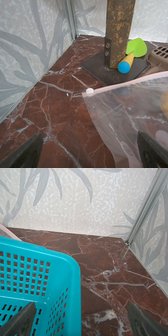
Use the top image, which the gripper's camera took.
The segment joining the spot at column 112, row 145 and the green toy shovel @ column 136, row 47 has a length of 28 centimetres.
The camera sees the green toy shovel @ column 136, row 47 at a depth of 30 centimetres.
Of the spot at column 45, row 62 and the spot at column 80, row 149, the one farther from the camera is the spot at column 45, row 62.
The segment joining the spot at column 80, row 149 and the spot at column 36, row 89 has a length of 17 centimetres.
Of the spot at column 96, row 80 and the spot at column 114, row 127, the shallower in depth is the spot at column 114, row 127.
